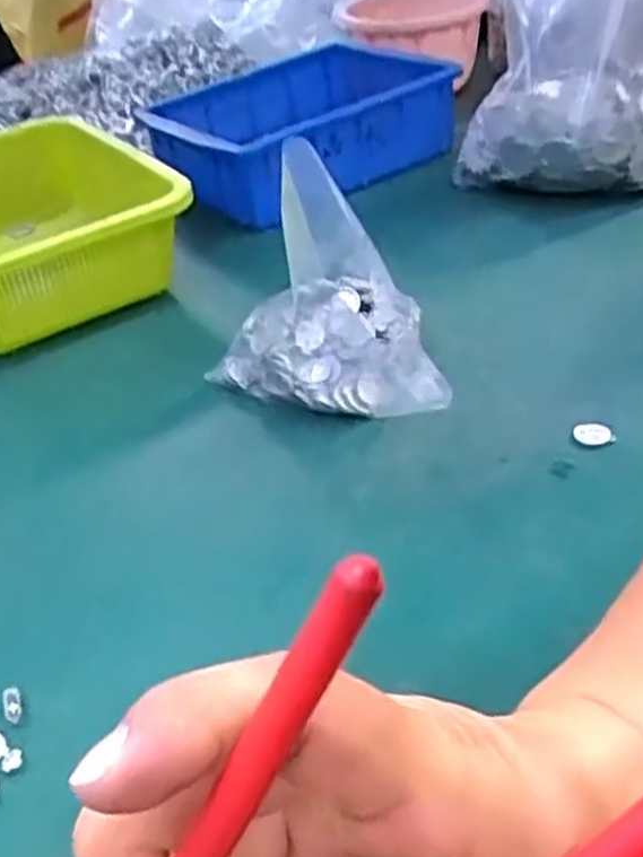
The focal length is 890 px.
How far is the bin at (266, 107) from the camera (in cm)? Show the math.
Edge pixels: (170, 166), (458, 66)
Actual size ≈ 26.1 cm
Size in the image = sqrt((458 - 170)^2 + (166 - 66)^2) = 305 px
Depth = focal length * actual size / size in the image = 890 * 26.1 / 305 = 76.2 cm
